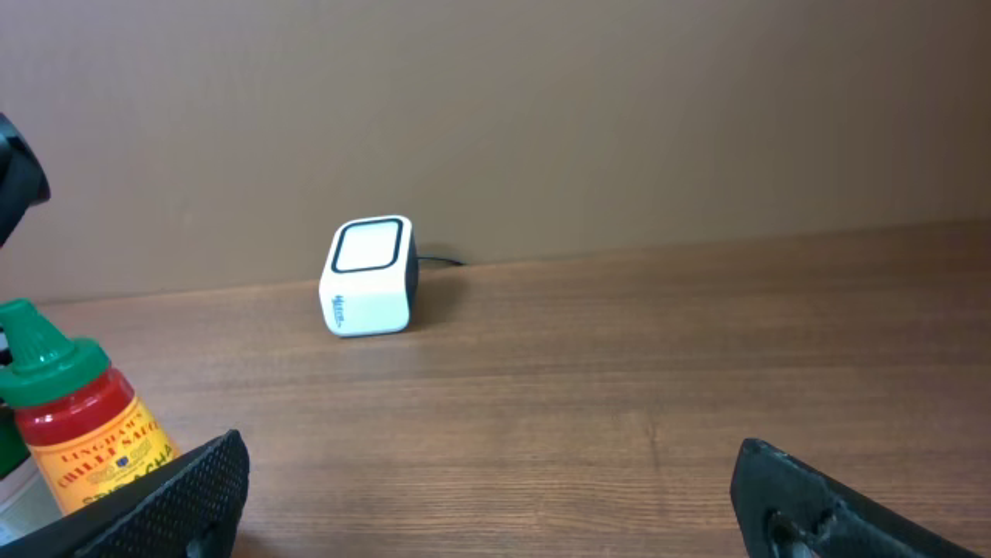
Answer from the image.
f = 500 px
> Ignoring left-right and up-down, how far ahead of the fingers along the approach axis is the bottle near (98,440)?
about 10.8 centimetres
> Relative to the hand, does the bottle near (98,440) fall on the left or right?
left
